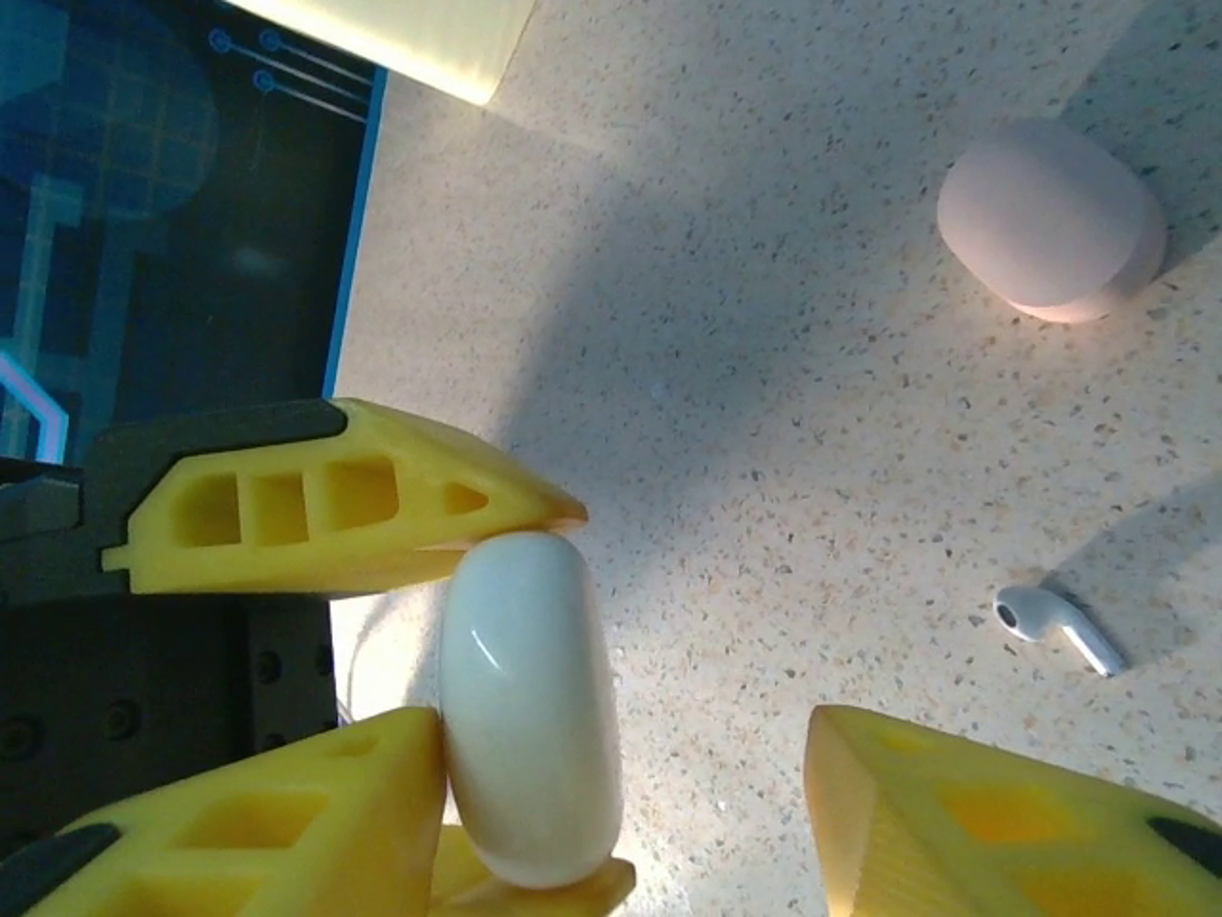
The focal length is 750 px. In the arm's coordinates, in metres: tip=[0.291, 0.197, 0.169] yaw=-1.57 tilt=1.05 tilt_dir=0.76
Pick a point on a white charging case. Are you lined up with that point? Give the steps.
White charging case: at (531, 707)
Where the gripper would land if lowered vertically: (624, 744)
Error right in the picture: about 0.001 m
Error up in the picture: about 0.005 m
Picture right, in the arm's axes = (cos(yaw), sin(yaw)) = (cos(-1.57), sin(-1.57)) = (0.001, -1.000)
Picture up, in the arm's axes = (-sin(yaw), cos(yaw)) = (1.000, 0.001)
Move = error right * picture right + error up * picture up = 0.001 * (0.001, -1.000) + 0.005 * (1.000, 0.001) = (0.005, -0.001) m
Target = tip + move = (0.291, 0.197) + (0.005, -0.001) = (0.296, 0.196) m
Length of the move = sqrt(0.005^2 + (-0.001)^2) = 0.005 m
Lined up (within 0.02 m)? 0.005 < 0.02, so yes
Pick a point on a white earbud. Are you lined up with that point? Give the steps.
White earbud: at (1037, 610)
Where the gripper would land if lowered vertically: (624, 744)
Error right in the picture: about -0.008 m, after correcting for the viewing angle (in raw pixels, the point is right of the landing spot)
Error up in the picture: about 0.019 m
Picture right, in the arm's axes = (cos(yaw), sin(yaw)) = (cos(-1.57), sin(-1.57)) = (0.001, -1.000)
Picture up, in the arm's axes = (-sin(yaw), cos(yaw)) = (1.000, 0.001)
Move = error right * picture right + error up * picture up = -0.008 * (0.001, -1.000) + 0.019 * (1.000, 0.001) = (0.019, 0.008) m
Target = tip + move = (0.291, 0.197) + (0.019, 0.008) = (0.310, 0.205) m
Length of the move = sqrt(0.019^2 + 0.008^2) = 0.021 m
Lined up (within 0.02 m)? 0.021 >= 0.02, so no
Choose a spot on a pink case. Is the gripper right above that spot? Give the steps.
Pink case: at (1051, 218)
Where the gripper would land if lowered vertically: (624, 744)
Error right in the picture: about 0.015 m
Error up in the picture: about 0.116 m
Picture right, in the arm's axes = (cos(yaw), sin(yaw)) = (cos(-1.57), sin(-1.57)) = (0.001, -1.000)
Picture up, in the arm's axes = (-sin(yaw), cos(yaw)) = (1.000, 0.001)
Move = error right * picture right + error up * picture up = 0.015 * (0.001, -1.000) + 0.116 * (1.000, 0.001) = (0.116, -0.015) m
Target = tip + move = (0.291, 0.197) + (0.116, -0.015) = (0.407, 0.182) m
Length of the move = sqrt(0.116^2 + (-0.015)^2) = 0.117 m
Lined up (within 0.02 m)? 0.117 >= 0.02, so no
